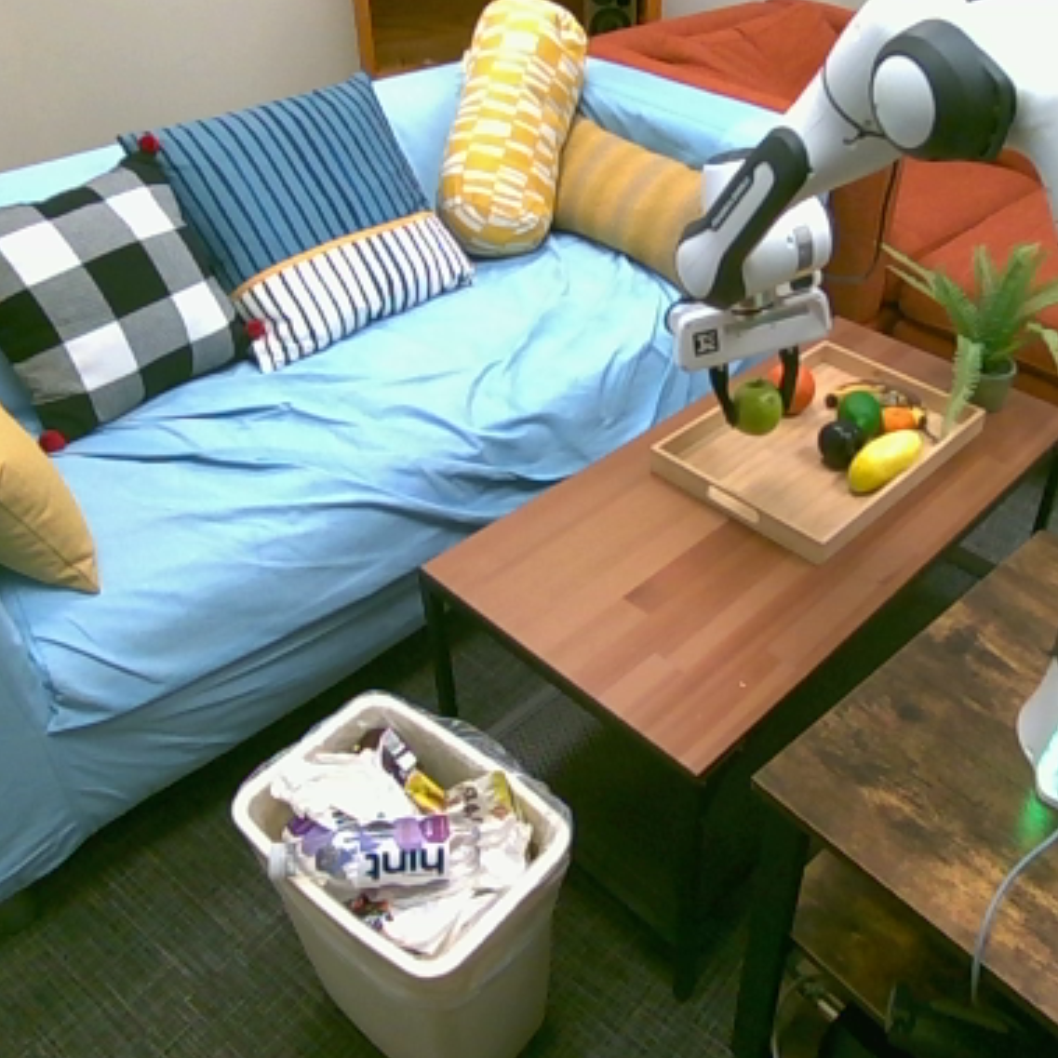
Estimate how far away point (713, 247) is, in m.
1.14
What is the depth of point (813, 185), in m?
1.03
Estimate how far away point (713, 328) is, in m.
1.34
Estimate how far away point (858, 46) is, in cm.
93.5
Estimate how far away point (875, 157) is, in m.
1.00
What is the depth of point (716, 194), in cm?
124.4
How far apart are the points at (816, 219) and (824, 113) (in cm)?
20.6
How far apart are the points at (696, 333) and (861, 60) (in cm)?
45.9
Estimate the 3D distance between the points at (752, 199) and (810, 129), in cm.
9.3
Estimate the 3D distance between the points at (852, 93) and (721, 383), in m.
0.49
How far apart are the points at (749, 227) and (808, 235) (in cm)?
12.2
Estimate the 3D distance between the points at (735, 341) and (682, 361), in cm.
6.9
